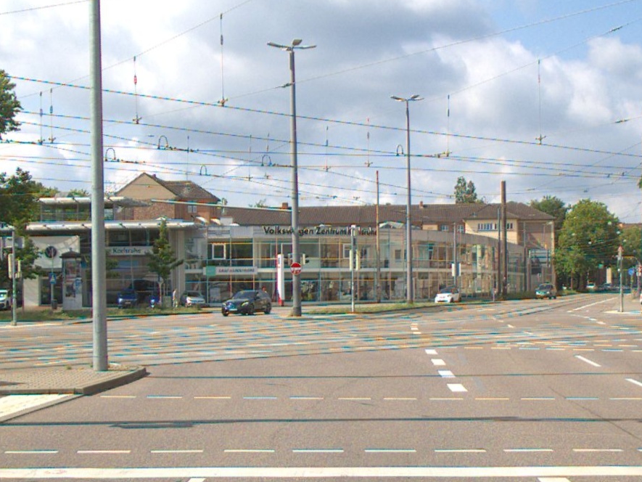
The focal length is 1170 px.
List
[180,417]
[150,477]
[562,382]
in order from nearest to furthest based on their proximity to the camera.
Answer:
[150,477] < [180,417] < [562,382]

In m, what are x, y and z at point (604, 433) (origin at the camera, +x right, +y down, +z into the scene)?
(3.17, 2.05, 12.92)

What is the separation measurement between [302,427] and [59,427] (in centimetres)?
275

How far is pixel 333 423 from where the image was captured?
13822mm

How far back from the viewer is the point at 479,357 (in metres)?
26.6

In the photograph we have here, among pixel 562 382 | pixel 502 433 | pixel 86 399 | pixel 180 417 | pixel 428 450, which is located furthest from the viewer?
pixel 562 382

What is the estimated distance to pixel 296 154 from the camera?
6235 centimetres

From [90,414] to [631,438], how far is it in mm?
6605

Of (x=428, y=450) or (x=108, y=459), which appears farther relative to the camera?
(x=428, y=450)

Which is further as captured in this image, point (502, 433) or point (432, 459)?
point (502, 433)

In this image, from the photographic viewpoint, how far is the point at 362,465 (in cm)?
1056

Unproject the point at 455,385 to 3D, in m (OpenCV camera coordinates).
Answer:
(2.27, 2.32, 19.56)

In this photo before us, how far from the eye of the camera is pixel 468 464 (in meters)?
10.6

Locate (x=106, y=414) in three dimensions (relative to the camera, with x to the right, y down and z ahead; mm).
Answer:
(-2695, 2081, 14709)

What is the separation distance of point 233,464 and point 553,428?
4.49 metres

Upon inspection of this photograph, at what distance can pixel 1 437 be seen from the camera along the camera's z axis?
12.3 m

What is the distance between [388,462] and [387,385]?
352 inches

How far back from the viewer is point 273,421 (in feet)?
46.3

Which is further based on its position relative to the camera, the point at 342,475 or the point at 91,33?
the point at 91,33

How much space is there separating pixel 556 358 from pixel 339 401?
10.7 meters

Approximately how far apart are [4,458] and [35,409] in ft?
14.0

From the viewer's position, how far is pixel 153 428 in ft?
43.4

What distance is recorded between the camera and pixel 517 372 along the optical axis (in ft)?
74.1
